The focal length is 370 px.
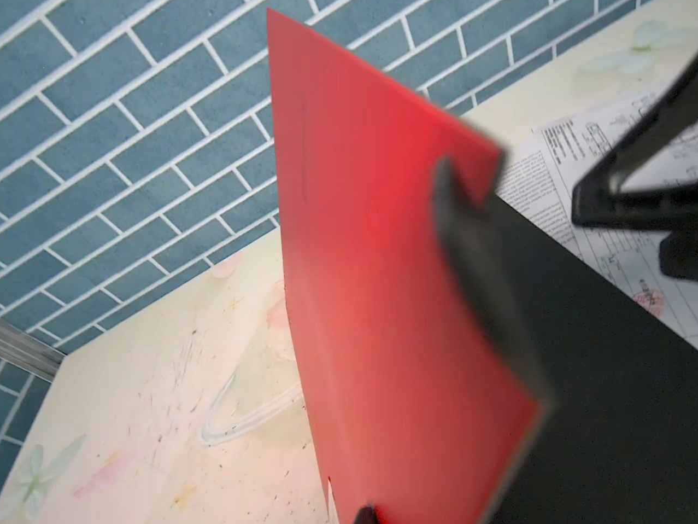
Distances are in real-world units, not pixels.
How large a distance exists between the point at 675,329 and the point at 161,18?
20.96 inches

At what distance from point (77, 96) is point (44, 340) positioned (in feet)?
1.131

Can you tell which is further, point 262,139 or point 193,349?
point 262,139

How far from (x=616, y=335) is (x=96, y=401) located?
559mm

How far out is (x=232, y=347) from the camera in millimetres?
413

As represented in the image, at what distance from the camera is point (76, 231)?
0.524 metres

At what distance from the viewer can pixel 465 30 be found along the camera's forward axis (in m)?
0.500

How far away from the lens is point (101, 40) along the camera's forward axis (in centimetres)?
43.6

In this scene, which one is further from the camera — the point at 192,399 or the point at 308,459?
the point at 192,399

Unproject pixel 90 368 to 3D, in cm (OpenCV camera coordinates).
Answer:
(-35.1, 14.0, 53.9)

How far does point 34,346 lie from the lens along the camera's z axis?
23.24 inches

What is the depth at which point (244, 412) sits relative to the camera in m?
0.339

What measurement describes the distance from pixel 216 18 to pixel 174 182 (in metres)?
0.187

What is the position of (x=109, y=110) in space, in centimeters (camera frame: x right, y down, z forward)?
(-26.1, -15.3, 46.7)

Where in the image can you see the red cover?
(364, 291)

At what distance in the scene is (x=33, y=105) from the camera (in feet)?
1.476

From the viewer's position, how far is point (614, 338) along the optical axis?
213mm

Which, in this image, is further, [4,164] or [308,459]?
[4,164]
